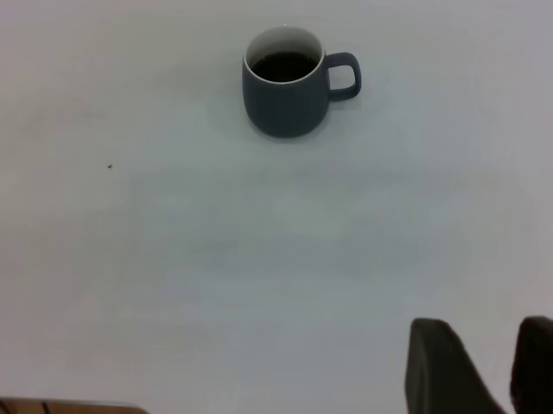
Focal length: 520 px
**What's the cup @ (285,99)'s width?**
The true width of the cup @ (285,99) is 10.5 cm.

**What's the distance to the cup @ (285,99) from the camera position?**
The cup @ (285,99) has a depth from the camera of 52.6 cm.

